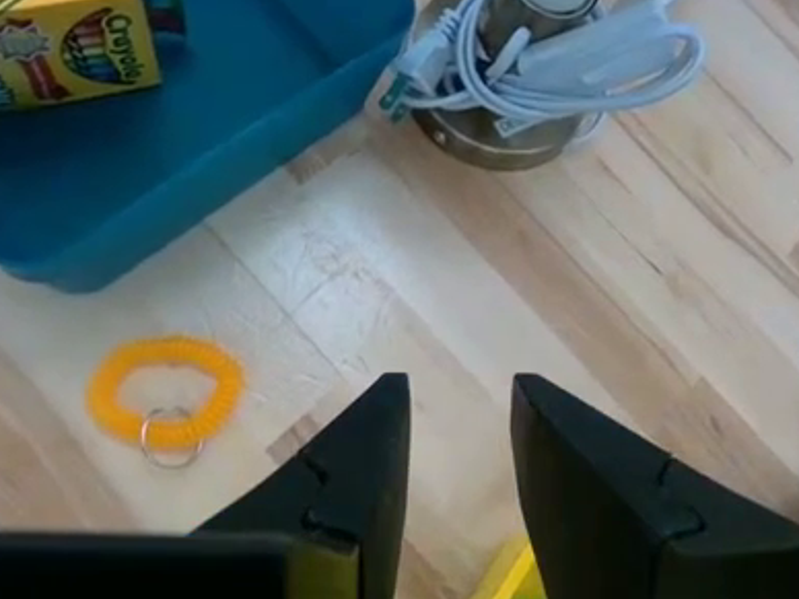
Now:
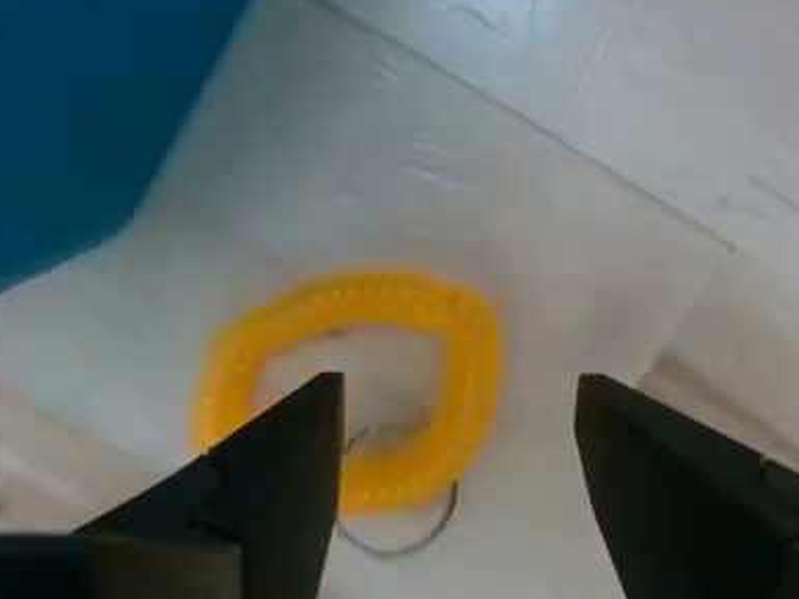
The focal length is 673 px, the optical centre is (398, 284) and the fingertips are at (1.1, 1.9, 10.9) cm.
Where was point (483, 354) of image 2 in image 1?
[233, 391]
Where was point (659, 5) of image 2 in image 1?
[343, 286]
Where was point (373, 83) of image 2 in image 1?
[229, 277]
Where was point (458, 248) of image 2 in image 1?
[239, 346]
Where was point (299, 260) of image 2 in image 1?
[169, 329]
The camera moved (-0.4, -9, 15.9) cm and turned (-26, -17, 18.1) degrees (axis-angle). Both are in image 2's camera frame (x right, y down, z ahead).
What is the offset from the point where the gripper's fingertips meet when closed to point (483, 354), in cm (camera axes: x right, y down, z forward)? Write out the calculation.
In image 1: (233, 391)
Lens distortion: small
Corrected for the turn = (233, 391) rotated by (26, 17, -18.1) degrees = (427, 98)
Disparity in y = 98 − 354 = -256 px
Pixels from centre = 98 − 284 = -186 px
Depth = (focal length × move down − pixels from centre × move ahead) ÷ disparity = (673 × (-9) − (-186) × 15.9) ÷ (-256) = (-6057 − (-2957.4)) ÷ (-256) = -3099.6 ÷ (-256) = 12.1 cm
Right of the camera = (x − centre x) × depth ÷ focal length = (483 − 398) × 12.1 ÷ 673 = 1.5 cm
Down from the camera = (y − centre y) × depth ÷ focal length = (354 − 284) × 12.1 ÷ 673 = 1.3 cm
From the fingertips = (right, down, depth) − fingertips = (1.5, 1.3, 12.1) − (1.1, 1.9, 10.9) = (0.4, -0.6, 1.2) cm
Between the fingers? maybe
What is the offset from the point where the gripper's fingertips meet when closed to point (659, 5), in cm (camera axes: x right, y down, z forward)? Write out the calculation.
In image 1: (343, 286)
Lens distortion: small
Corrected for the turn = (343, 286) rotated by (26, 17, -18.1) degrees = (500, -56)
Disparity in x = 500 − 659 = -159 px
Pixels from centre = 500 − 398 = 102 px
Depth = (focal length × move right − pixels from centre × move ahead) ÷ disparity = (673 × (-0.4) − 102 × 15.9) ÷ (-159) = (-269.2 − 1621.8) ÷ (-159) = -1891 ÷ (-159) = 11.9 cm
Right of the camera = (x − centre x) × depth ÷ focal length = (659 − 398) × 11.9 ÷ 673 = 4.6 cm
Down from the camera = (y − centre y) × depth ÷ focal length = (5 − 284) × 11.9 ÷ 673 = -4.9 cm
From the fingertips = (right, down, depth) − fingertips = (4.6, -4.9, 11.9) − (1.1, 1.9, 10.9) = (3.5, -6.8, 1.0) cm
Between the fingers? no
